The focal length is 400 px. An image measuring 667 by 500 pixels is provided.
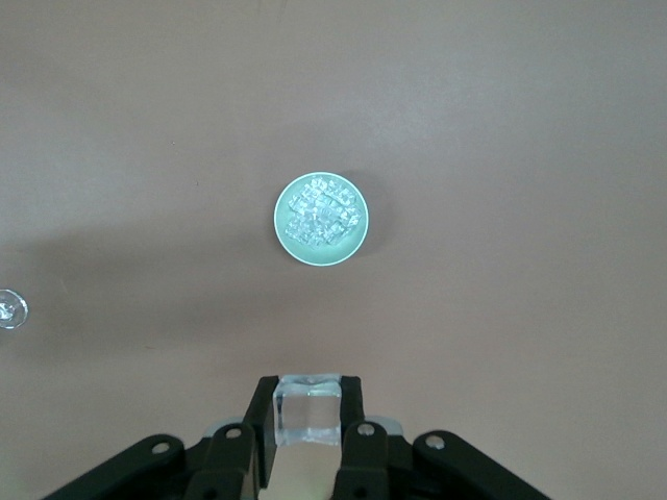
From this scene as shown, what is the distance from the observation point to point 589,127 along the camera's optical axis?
1.906 ft

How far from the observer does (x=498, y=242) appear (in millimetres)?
620

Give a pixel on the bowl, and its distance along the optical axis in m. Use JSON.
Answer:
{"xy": [281, 224], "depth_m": 0.587}

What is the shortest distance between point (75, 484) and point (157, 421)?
0.705 meters

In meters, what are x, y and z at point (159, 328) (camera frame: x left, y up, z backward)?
(0.293, -0.128, -0.669)

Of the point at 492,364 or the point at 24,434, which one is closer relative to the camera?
the point at 492,364

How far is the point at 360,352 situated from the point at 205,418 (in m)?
0.297

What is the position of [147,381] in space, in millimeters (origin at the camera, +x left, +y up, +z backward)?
(325, -225, -691)

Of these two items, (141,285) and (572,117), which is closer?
(572,117)

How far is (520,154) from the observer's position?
0.592m

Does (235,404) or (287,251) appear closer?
(287,251)

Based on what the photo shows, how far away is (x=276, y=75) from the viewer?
583 mm

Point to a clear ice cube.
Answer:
(309, 411)

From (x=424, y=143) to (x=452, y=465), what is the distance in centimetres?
54.8

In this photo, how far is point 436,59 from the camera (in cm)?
57.0

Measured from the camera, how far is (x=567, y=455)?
2.269 feet

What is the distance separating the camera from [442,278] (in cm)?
63.4

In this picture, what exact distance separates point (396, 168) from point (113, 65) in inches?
17.50

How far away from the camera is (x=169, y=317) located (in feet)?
2.180
